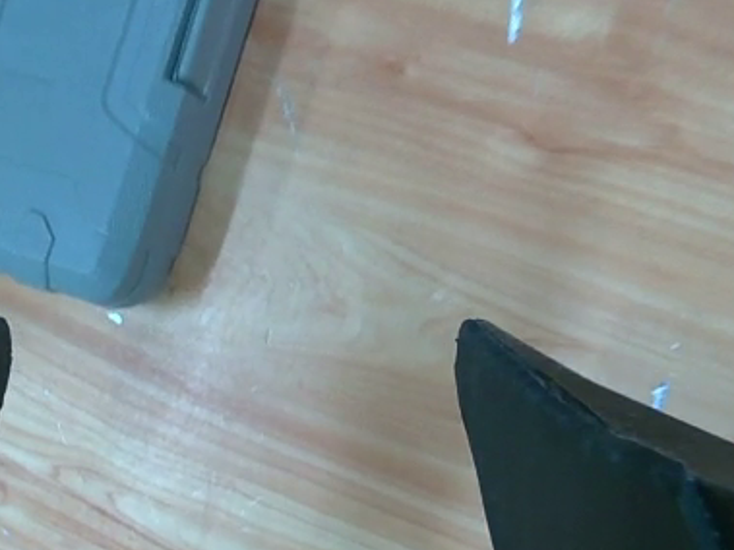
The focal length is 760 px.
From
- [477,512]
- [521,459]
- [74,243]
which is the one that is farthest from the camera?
[477,512]

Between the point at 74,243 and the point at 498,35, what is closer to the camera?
the point at 74,243

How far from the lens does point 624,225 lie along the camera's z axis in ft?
0.864

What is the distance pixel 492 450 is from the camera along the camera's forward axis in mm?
134

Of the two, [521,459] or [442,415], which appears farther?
[442,415]

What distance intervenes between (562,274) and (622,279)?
0.019m

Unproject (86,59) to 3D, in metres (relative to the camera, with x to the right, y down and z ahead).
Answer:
(-0.093, -0.072, 0.238)

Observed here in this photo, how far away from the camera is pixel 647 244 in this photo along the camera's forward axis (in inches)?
10.31

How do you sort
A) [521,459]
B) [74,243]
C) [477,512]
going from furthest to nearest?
[477,512], [74,243], [521,459]

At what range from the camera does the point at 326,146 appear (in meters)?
0.278

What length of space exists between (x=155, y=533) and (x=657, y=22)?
25.3 centimetres

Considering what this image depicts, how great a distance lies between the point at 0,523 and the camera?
27.9 cm

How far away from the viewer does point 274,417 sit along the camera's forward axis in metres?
0.271

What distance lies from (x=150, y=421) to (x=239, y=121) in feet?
0.388

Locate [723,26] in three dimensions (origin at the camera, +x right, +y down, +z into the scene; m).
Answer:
(0.118, -0.084, 0.266)

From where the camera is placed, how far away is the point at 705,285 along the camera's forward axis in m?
0.259

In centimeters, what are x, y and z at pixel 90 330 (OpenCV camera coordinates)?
(-10.7, 2.2, 28.2)

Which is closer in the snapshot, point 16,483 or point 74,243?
point 74,243

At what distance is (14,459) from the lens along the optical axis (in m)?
0.281

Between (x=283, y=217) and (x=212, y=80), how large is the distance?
0.056 meters

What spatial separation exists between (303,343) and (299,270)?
2.7cm

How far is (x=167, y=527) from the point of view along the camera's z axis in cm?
27.1

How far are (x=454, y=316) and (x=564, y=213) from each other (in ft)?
0.167
